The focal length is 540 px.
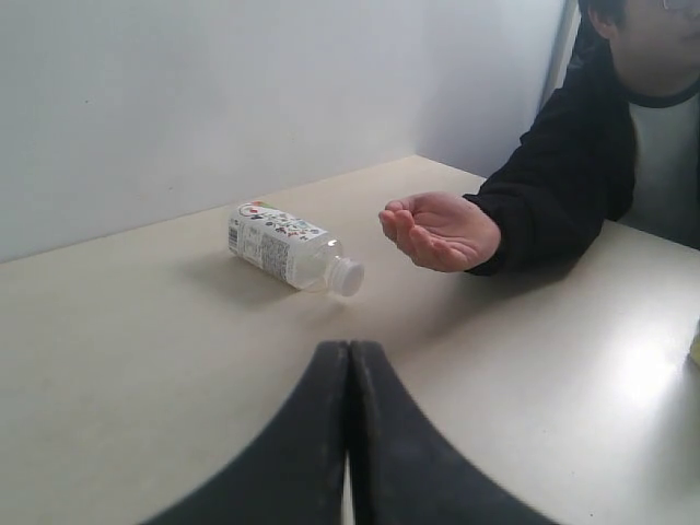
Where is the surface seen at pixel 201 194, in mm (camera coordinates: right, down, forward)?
(-203, -61, 750)

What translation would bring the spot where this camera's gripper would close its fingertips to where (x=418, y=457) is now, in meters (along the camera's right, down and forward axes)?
(0.008, -0.002, -0.046)

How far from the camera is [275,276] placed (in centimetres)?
59.8

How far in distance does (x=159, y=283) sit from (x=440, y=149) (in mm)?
730

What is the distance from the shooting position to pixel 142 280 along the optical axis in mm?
587

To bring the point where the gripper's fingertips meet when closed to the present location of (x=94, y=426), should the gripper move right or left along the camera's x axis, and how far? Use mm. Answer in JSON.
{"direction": "left", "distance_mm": 189}

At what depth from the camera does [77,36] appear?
565 millimetres

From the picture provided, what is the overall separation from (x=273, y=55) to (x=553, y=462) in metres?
0.599

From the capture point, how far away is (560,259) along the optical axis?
0.692 metres

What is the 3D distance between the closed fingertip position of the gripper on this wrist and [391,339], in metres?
0.414

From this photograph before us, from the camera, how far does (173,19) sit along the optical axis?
0.629 metres

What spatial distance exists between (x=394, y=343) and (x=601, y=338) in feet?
0.714

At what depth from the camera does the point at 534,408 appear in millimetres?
456

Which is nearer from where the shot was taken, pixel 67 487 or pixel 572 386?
pixel 67 487

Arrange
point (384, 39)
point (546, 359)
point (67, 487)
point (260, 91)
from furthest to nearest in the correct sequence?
point (384, 39) → point (260, 91) → point (546, 359) → point (67, 487)

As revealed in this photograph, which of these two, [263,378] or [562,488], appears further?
[263,378]

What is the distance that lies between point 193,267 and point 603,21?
605mm

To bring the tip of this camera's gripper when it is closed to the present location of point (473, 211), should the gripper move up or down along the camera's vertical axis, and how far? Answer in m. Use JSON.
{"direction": "up", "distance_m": 0.058}

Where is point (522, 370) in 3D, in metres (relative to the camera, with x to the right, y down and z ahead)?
(0.161, 0.122, 0.501)

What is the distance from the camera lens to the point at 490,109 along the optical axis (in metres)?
1.241

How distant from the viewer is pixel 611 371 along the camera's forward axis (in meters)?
0.510

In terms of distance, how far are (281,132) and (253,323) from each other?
0.370 meters

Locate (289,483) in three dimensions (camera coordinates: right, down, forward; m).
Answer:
(-0.007, 0.030, 0.066)

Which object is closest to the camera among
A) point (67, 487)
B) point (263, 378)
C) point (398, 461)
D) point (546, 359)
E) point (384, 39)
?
point (398, 461)

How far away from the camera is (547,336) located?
55.3 cm

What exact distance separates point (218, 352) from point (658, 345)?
43.9cm

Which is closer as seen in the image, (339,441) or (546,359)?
(339,441)
